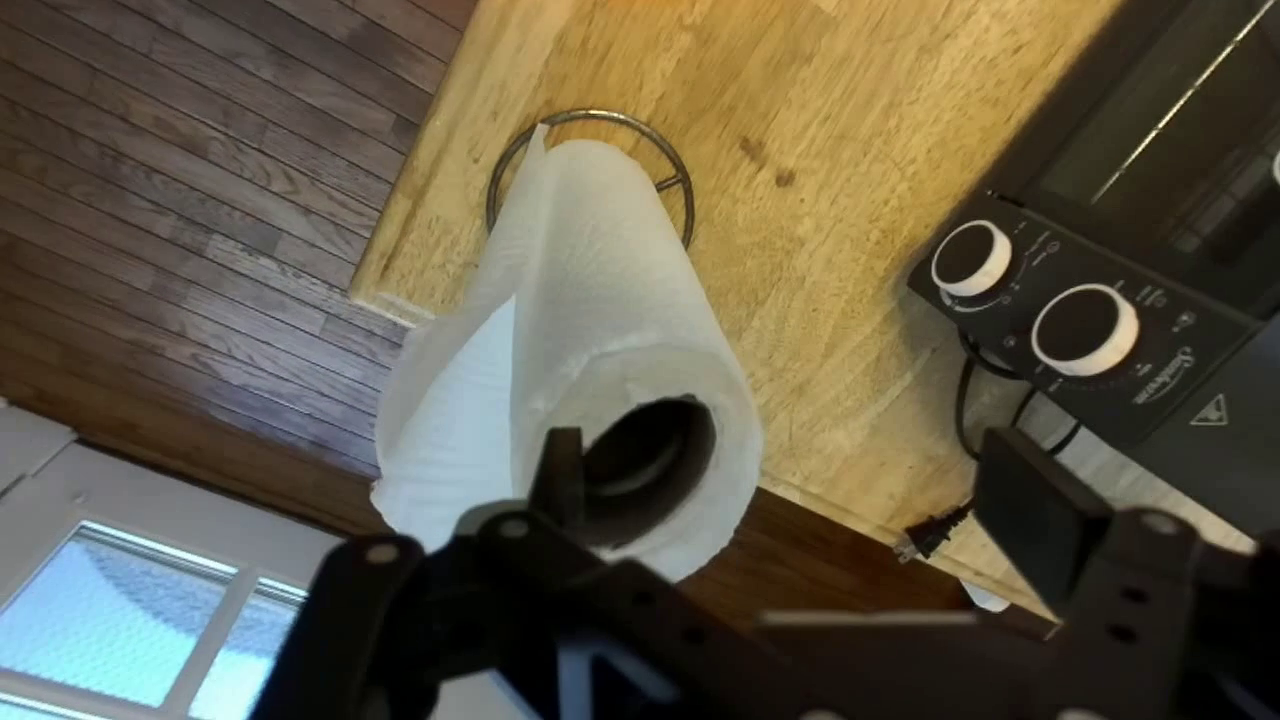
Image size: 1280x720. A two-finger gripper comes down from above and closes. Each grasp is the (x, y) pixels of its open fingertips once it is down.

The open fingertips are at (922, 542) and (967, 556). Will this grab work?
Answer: No

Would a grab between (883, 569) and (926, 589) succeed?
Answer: No

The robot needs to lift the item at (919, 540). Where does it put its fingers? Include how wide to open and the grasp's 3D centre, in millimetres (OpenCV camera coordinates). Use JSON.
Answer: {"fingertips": [[890, 524], [951, 545]], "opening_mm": 61, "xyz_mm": [221, 136, 587]}

